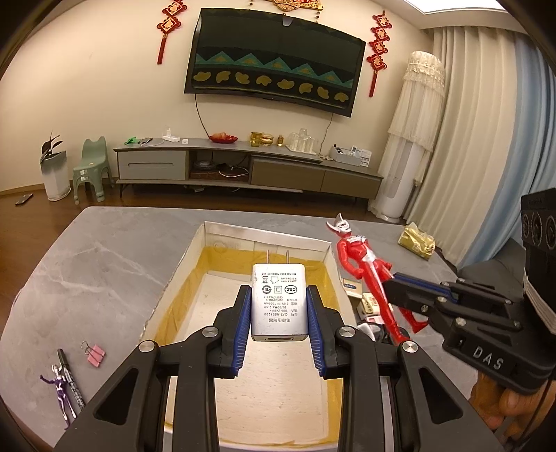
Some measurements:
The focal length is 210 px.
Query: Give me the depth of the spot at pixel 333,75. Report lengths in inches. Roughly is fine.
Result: Approximately 54 in.
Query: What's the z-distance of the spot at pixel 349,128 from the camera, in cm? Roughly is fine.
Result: Approximately 179 cm.
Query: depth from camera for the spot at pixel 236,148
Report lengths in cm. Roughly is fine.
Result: Approximately 147 cm.
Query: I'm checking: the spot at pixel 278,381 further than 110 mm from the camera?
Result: Yes.
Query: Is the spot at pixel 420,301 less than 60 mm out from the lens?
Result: No.
